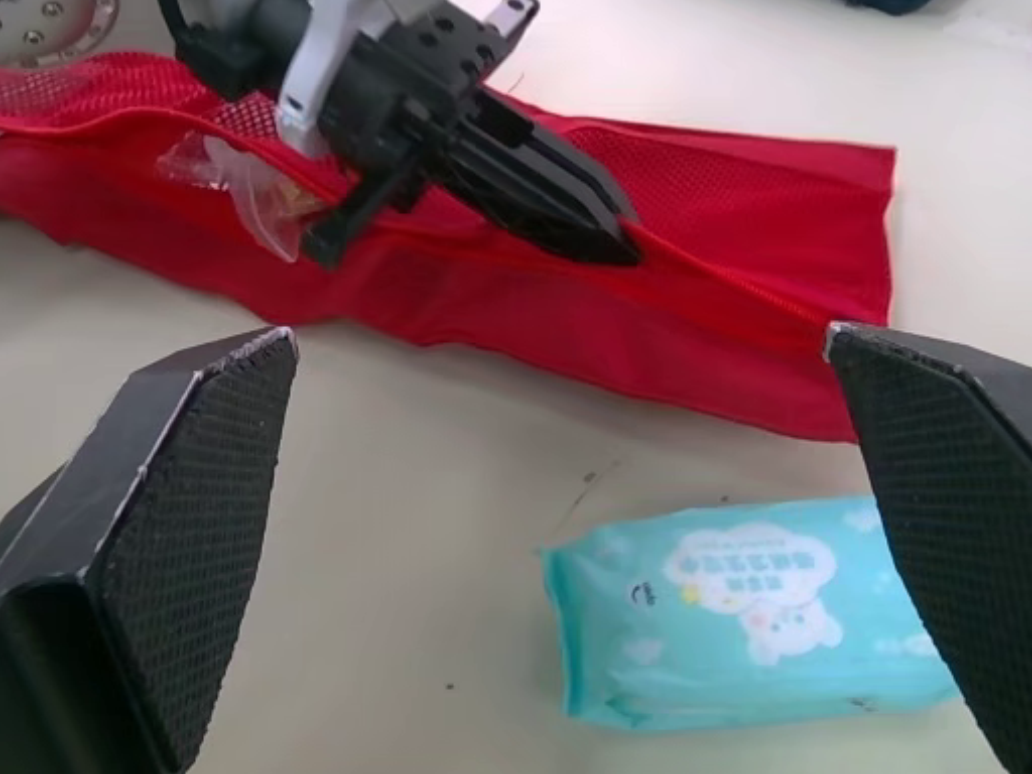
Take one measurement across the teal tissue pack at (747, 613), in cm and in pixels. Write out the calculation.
Real span: about 4.8 cm
Edges: (738, 507), (758, 722)
Apparent span = sqrt((758 - 738)^2 + (722 - 507)^2) = 216 px
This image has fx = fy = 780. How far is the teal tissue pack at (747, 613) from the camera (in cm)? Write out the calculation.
Distance from the camera = focal length * real span / apparent span = 780 * 4.8 / 216 = 17.3 cm
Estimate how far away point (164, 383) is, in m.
0.075
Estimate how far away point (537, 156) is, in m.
0.250
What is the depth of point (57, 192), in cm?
31.5
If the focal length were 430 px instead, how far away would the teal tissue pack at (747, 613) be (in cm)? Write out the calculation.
Distance from the camera = focal length * real span / apparent span = 430 * 4.8 / 216 = 9.6 cm
